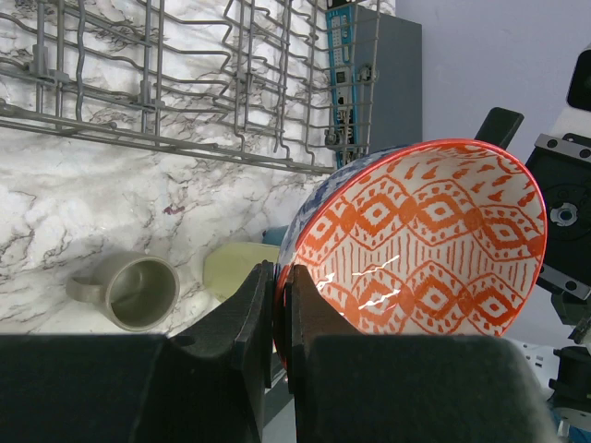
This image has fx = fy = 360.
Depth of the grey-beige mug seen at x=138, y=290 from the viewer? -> The camera is 34.9 centimeters from the grey-beige mug seen at x=138, y=290.
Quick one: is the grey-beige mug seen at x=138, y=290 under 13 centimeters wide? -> yes
